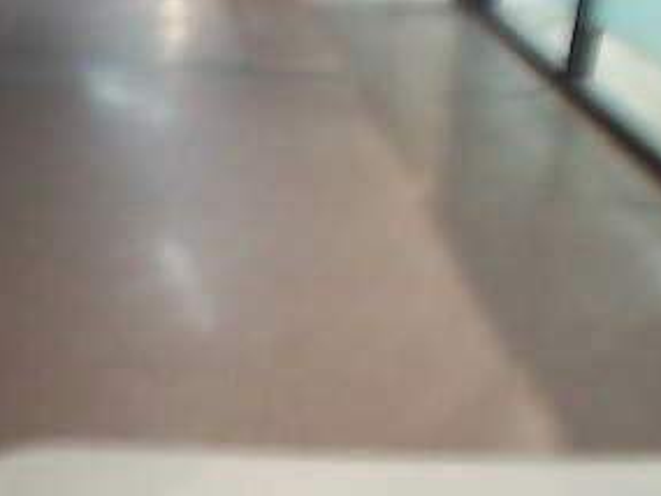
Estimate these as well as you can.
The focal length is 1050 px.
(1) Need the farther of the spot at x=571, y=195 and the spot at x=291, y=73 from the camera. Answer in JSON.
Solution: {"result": "spot at x=291, y=73"}
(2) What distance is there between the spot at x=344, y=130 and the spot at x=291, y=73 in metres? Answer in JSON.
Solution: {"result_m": 0.57}
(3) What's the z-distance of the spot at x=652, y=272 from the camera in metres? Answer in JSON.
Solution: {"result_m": 2.36}
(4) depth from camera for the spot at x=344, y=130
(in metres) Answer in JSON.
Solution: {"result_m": 3.04}
